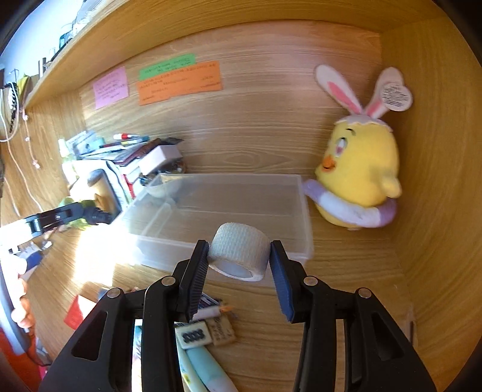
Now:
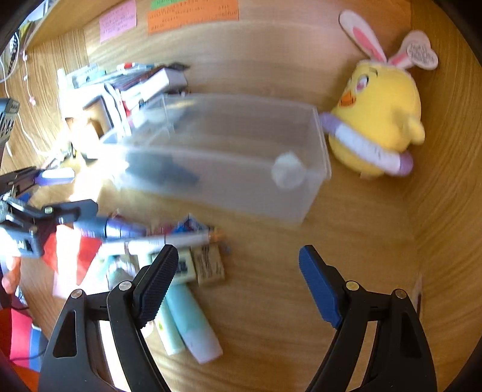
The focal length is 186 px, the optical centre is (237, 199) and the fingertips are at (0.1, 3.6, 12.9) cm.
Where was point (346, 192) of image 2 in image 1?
[335, 248]
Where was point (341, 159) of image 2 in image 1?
[329, 221]
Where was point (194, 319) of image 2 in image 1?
[213, 370]
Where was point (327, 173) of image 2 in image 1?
[310, 254]
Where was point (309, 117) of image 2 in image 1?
[295, 192]
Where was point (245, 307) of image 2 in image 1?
[254, 359]
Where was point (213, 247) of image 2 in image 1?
[223, 317]
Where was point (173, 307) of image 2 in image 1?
[196, 364]
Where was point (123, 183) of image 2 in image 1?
[136, 260]
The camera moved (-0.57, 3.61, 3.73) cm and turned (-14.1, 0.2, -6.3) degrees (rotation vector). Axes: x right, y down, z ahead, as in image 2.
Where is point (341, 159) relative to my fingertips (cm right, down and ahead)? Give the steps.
Same point in image 1: (329, 221)
Lens distortion: too large to triangulate
Depth by eye ≈ 22.4 cm
Right of the camera ≈ 14.4 cm
Down from the camera ≈ -5.5 cm
From the fingertips = (right, down, depth) − fingertips = (14.4, -5.5, 22.4) − (0.1, 3.6, 12.9) = (14.3, -9.1, 9.5) cm
Between the fingers? no
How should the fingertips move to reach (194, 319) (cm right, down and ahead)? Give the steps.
Same point in image 1: (213, 370)
Lens distortion: too large to triangulate
Depth by eye ≈ 11.8 cm
Right of the camera ≈ -3.3 cm
Down from the camera ≈ 9.1 cm
From the fingertips = (right, down, depth) − fingertips = (-3.3, 9.1, 11.8) − (0.1, 3.6, 12.9) = (-3.4, 5.5, -1.1) cm
Between the fingers? no
